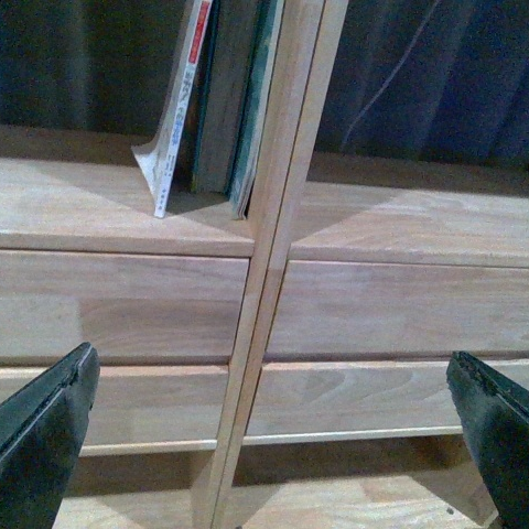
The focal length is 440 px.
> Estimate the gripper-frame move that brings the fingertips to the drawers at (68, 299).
Left 6.6 inches, down 6.6 inches and forward 11.0 inches
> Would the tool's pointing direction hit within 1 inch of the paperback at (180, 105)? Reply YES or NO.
NO
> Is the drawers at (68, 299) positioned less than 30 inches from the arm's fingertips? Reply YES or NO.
YES
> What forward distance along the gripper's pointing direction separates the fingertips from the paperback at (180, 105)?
Roughly 12.7 inches
